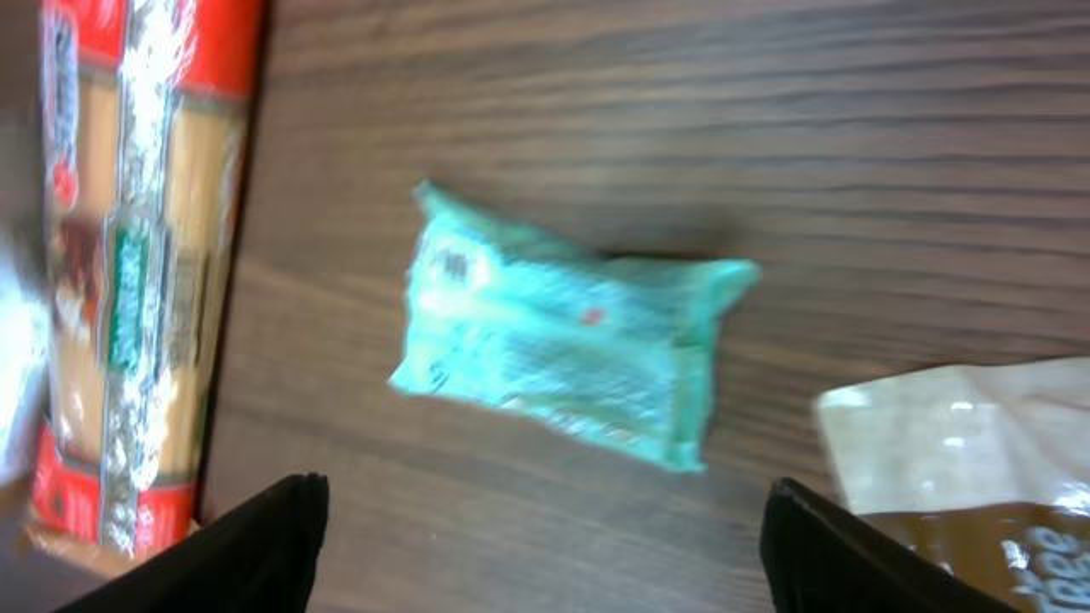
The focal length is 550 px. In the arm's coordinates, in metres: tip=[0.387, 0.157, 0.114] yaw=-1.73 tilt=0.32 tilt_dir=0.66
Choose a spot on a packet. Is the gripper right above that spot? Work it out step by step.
Packet: pixel (562, 338)
Spot straight below the gripper: (607, 349)
Gap right in the picture ≈ -0.016 m
Gap up in the picture ≈ 0.003 m
Picture right, in the arm's axes = (cos(yaw), sin(yaw)) = (cos(-1.73), sin(-1.73)) = (-0.159, -0.987)
Picture up, in the arm's axes = (-sin(yaw), cos(yaw)) = (0.987, -0.159)
Move = gap right · picture right + gap up · picture up = -0.016 · (-0.159, -0.987) + 0.003 · (0.987, -0.159) = (0.006, 0.015) m
Target = tip + move = (0.387, 0.157) + (0.006, 0.015) = (0.393, 0.172) m
Distance to move = √(0.006² + 0.015²) = 0.016 m
Lined up (within 0.02 m)? 0.016 < 0.02, so yes
